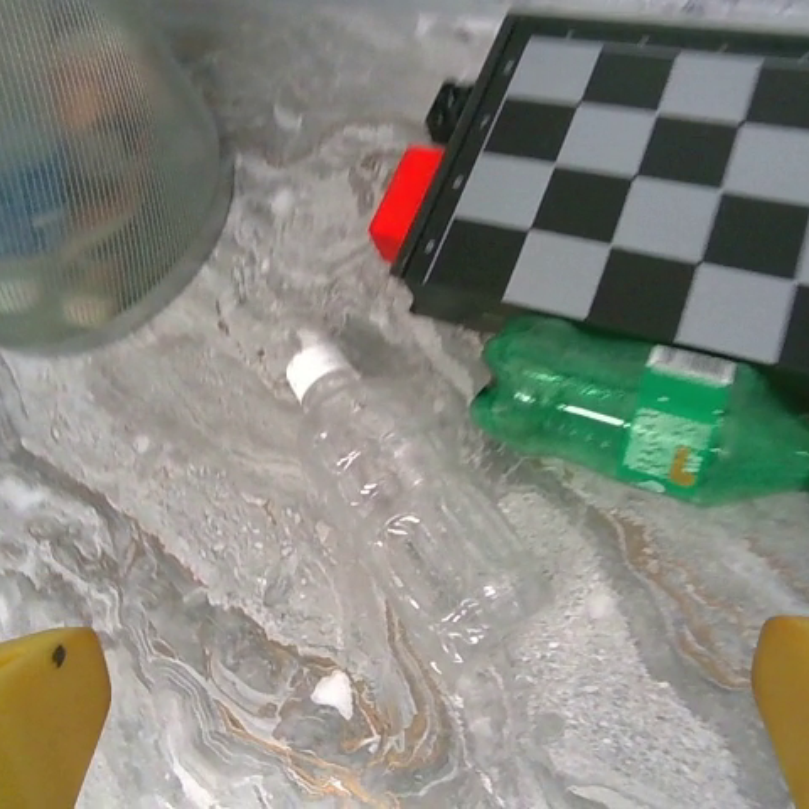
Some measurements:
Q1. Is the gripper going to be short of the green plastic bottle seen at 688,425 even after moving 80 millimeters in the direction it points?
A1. yes

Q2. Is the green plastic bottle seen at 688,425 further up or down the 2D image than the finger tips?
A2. up

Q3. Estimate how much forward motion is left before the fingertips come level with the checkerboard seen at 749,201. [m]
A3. about 0.238 meters

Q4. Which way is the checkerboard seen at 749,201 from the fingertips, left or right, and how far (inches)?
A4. 5.8 inches to the right

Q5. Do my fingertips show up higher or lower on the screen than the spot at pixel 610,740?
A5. higher

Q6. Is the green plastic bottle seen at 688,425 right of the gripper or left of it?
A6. right

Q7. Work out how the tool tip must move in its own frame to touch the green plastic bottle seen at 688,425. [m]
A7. 0.100 meters to the right; 0.041 meters down; 0.152 meters forward

